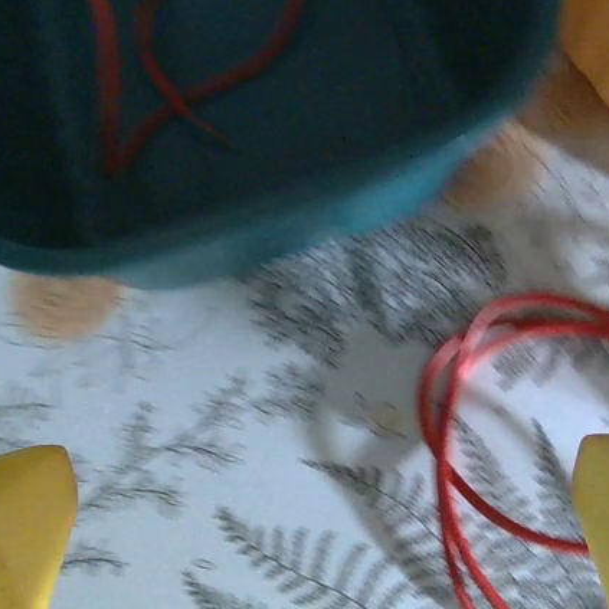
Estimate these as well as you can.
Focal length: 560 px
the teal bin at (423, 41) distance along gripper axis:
142 mm
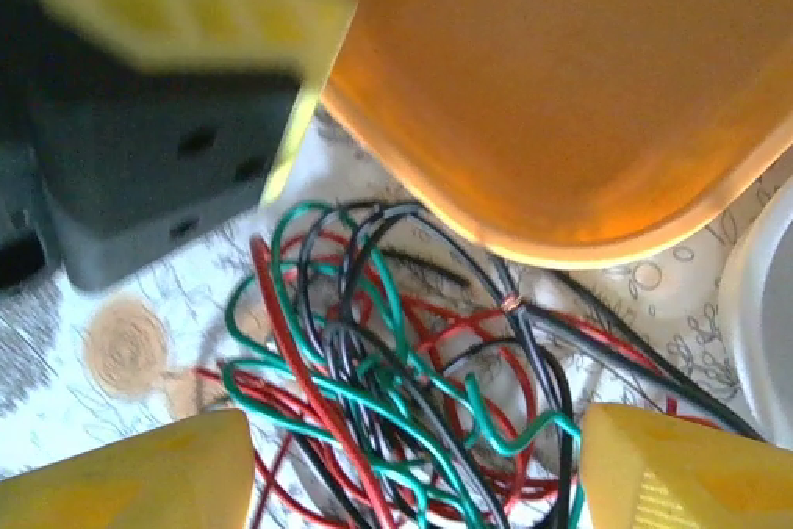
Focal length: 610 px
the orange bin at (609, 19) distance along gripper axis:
152 mm
